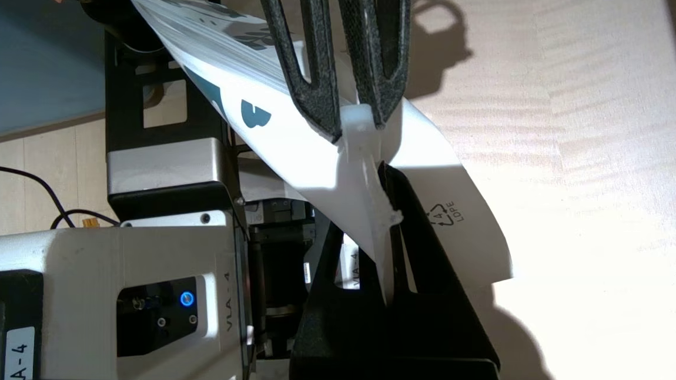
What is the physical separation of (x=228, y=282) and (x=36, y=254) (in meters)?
0.23

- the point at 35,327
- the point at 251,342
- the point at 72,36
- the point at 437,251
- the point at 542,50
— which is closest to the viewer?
the point at 437,251

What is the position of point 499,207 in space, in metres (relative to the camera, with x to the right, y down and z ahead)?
(0.102, 0.011, 0.237)

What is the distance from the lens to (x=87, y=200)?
1.18m

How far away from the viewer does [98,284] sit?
226mm

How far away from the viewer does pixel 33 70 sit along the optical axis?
0.92 meters

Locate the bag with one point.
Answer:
[294, 145]

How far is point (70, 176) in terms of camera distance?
120.5cm

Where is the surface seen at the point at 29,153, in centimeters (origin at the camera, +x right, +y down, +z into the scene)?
(-101.8, -12.1, 125.7)

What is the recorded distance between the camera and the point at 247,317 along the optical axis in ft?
1.43

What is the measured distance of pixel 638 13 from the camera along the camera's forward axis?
0.771 feet

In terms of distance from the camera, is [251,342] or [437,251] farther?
[251,342]

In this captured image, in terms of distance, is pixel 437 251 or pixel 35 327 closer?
pixel 437 251

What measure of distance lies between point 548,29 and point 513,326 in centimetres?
19.2

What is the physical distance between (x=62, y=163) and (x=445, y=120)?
1.36m

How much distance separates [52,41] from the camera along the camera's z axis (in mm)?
823

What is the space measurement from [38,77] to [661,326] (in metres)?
1.24

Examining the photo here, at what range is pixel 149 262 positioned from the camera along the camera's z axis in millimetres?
279
